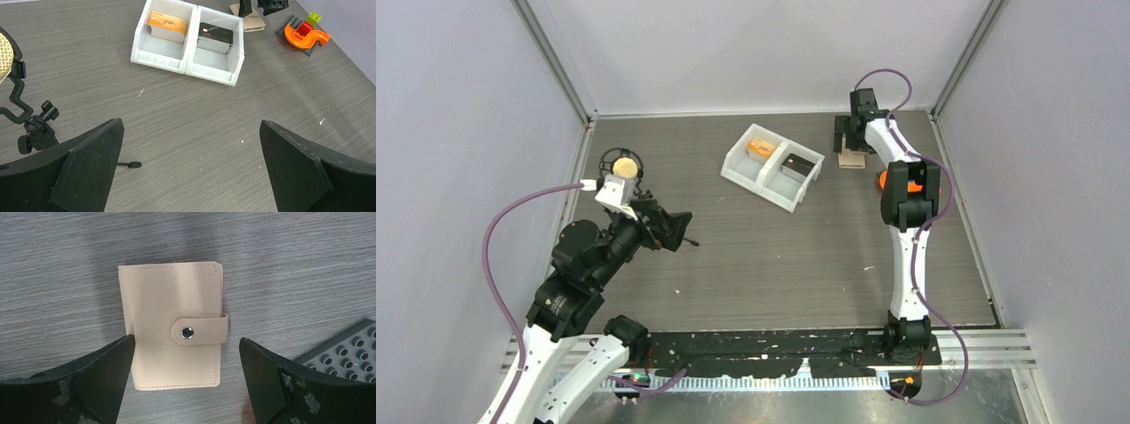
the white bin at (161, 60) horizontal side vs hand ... left
